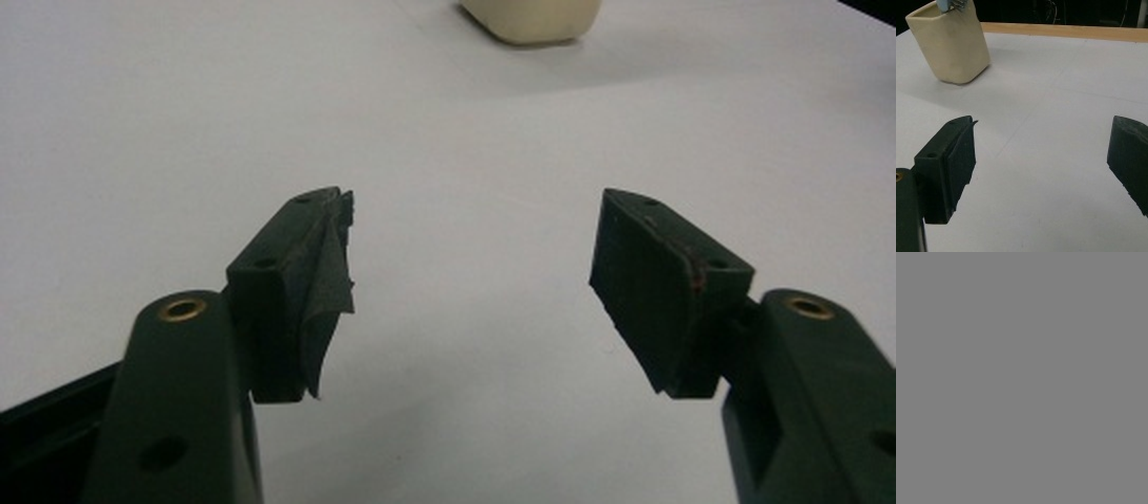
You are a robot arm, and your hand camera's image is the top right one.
Query: Is it the spot at x=975, y=33 or the spot at x=992, y=136 that's farther from the camera?
Result: spot at x=975, y=33
Query: Is it the spot at x=1093, y=190 or the cup @ x=949, y=47 that's farther from the camera?
Result: cup @ x=949, y=47
Query: Is it the spot at x=913, y=182 or the spot at x=1105, y=169 that's farther from the camera?
Result: spot at x=1105, y=169
Query: Is it the spot at x=1119, y=76 or the spot at x=1081, y=145 that's farther from the camera?
Result: spot at x=1119, y=76
Query: Distance between the spot at x=992, y=136 and the cup @ x=949, y=47 please
Answer in cm. Leave out the unit.
Result: 14.5
Query: Length of the straight line joining the spot at x=1119, y=76 and the spot at x=913, y=182, in cm? Leave out the unit.
Result: 30.5
